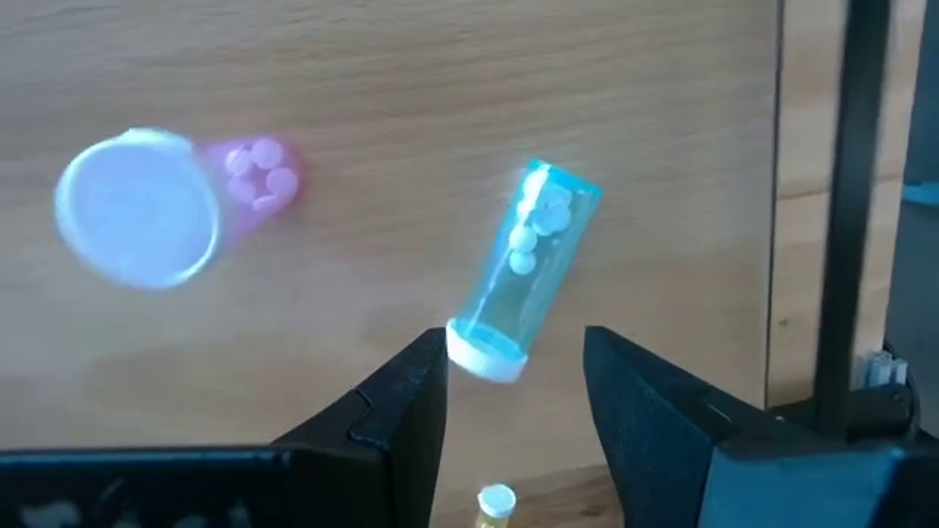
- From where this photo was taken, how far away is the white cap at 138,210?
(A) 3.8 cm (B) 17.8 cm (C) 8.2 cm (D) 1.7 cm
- C
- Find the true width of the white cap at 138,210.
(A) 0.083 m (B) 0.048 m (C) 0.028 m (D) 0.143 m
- C
